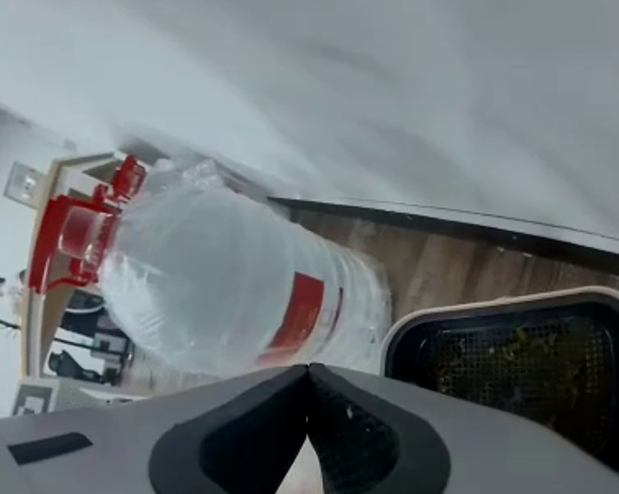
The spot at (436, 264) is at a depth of 413mm.
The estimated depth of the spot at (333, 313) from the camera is 354mm.
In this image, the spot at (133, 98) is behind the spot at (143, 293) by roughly 149mm.
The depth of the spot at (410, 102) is 176mm.
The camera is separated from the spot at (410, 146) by 236mm.
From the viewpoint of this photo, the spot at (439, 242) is 415mm away.
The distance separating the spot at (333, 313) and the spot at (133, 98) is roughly 539mm.
